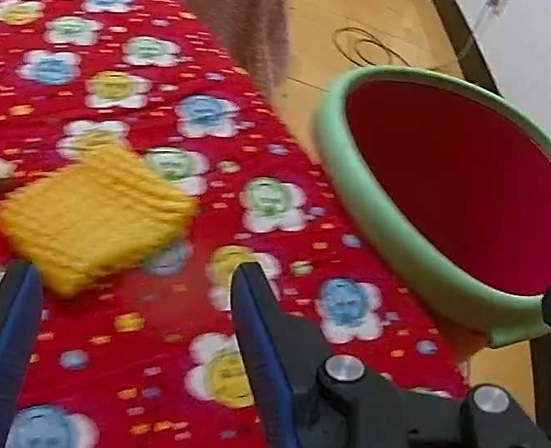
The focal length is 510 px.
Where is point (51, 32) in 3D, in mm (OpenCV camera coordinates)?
(-155, -134, 313)

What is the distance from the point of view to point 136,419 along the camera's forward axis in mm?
195

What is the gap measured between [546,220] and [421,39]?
5.312ft

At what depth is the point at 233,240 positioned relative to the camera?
0.27 m

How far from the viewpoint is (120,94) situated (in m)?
0.30

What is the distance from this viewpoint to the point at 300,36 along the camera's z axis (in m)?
1.52

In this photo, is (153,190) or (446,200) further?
(446,200)

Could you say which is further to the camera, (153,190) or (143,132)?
(143,132)

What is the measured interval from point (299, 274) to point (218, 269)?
0.145ft

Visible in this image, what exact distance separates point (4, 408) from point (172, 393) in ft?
0.45

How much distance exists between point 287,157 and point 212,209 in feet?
0.21

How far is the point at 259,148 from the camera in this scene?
307mm

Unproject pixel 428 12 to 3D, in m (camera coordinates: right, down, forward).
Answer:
(0.715, -0.875, 2.027)

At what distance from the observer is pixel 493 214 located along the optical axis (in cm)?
46.4

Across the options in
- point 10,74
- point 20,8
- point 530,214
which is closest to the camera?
point 10,74

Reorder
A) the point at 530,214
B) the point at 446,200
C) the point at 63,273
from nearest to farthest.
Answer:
the point at 63,273 < the point at 530,214 < the point at 446,200

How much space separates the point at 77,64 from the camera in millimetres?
303

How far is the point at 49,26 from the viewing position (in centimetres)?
31.7

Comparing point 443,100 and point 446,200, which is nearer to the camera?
point 443,100

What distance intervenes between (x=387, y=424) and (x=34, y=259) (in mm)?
178

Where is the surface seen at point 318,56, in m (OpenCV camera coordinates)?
(0.146, -0.499, 1.489)

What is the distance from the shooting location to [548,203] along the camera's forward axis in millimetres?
402

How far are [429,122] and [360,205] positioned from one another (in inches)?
8.09
